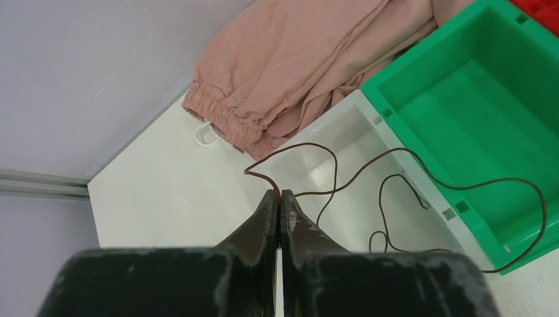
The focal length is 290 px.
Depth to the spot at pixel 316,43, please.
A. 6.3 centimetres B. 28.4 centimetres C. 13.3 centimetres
B. 28.4 centimetres
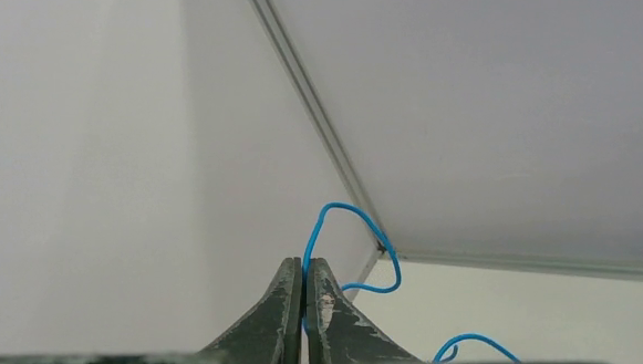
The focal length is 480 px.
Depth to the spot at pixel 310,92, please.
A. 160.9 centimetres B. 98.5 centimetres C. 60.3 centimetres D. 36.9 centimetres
B. 98.5 centimetres
